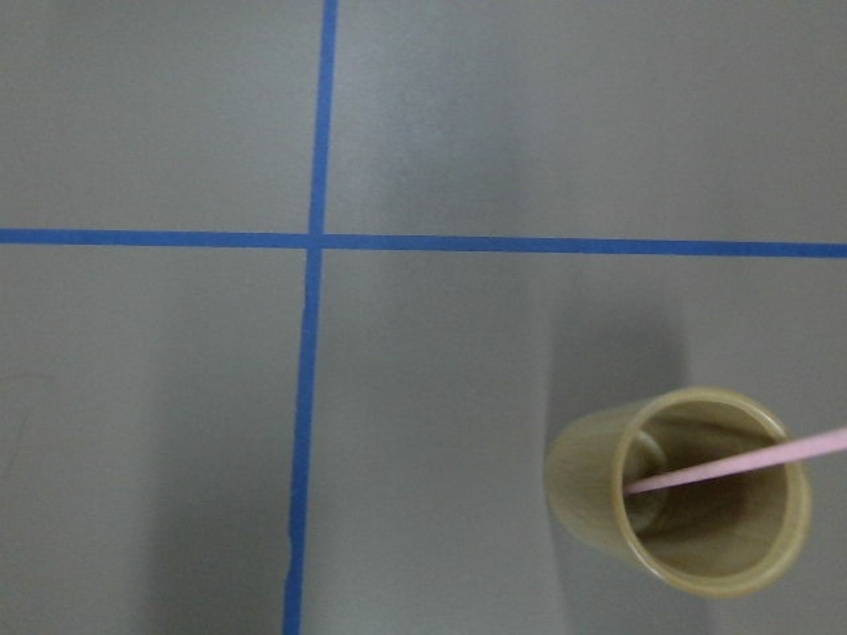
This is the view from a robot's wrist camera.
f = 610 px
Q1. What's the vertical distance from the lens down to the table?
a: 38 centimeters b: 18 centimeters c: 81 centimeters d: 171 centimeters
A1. a

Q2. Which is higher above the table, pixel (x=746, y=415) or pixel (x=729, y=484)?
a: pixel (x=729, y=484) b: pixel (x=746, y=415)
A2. b

